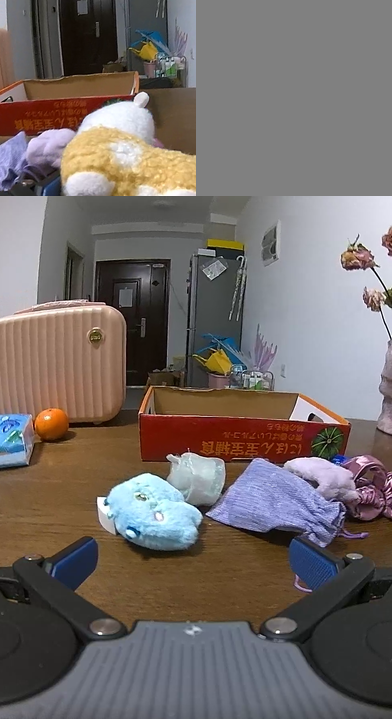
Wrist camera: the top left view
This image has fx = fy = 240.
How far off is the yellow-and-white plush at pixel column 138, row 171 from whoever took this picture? That's 103 mm.
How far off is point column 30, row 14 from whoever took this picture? That's 3415 mm.
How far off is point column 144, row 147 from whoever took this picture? That's 118 mm.
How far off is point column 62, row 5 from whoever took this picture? That's 4668 mm.
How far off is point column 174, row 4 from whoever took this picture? That's 2408 mm.
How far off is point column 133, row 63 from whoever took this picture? That's 3106 mm.
